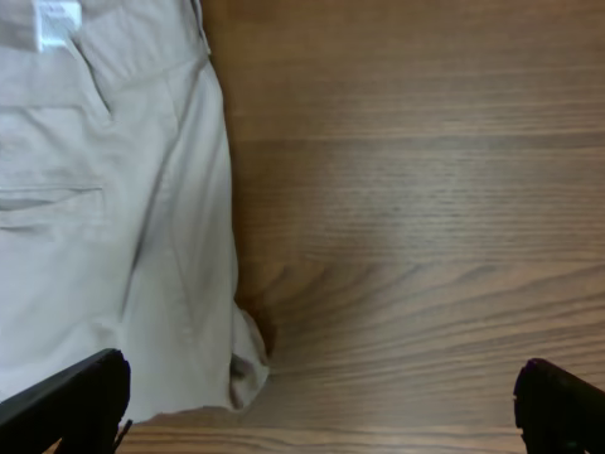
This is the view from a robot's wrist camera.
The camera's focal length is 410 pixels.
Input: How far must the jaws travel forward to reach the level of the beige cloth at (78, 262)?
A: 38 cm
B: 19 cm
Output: B
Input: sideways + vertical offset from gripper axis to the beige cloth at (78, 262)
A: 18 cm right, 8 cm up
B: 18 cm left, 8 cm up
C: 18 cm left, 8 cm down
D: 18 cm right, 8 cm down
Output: C
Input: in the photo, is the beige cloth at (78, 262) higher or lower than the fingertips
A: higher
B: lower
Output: A
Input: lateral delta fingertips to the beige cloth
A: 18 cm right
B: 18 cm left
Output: B
